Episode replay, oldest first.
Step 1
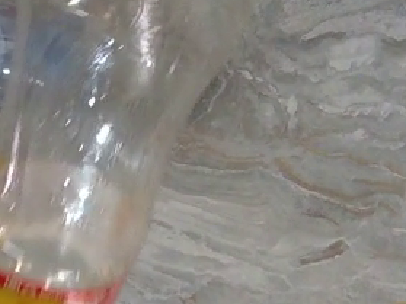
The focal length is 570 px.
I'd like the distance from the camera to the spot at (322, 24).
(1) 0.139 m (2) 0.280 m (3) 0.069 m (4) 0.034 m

(2)

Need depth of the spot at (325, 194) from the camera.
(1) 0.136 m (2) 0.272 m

(2)

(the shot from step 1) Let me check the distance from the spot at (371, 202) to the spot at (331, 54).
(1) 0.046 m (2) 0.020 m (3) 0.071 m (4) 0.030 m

(3)

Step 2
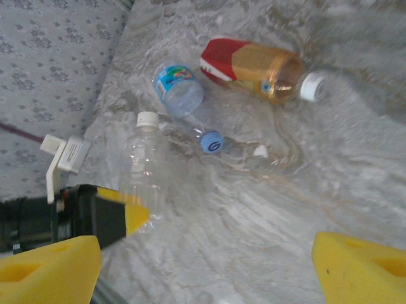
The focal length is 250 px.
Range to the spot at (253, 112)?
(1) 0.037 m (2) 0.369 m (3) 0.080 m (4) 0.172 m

(2)

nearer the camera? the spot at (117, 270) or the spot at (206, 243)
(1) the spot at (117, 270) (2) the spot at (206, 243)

(2)

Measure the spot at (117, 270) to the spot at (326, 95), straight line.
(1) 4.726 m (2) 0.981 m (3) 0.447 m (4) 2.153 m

(3)

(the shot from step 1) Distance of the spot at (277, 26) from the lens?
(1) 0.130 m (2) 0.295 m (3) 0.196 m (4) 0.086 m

(2)

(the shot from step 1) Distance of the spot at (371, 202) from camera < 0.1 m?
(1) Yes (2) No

(2)

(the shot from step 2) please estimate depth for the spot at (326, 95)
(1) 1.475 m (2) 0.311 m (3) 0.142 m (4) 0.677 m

(2)

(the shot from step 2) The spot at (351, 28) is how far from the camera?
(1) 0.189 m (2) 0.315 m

(2)

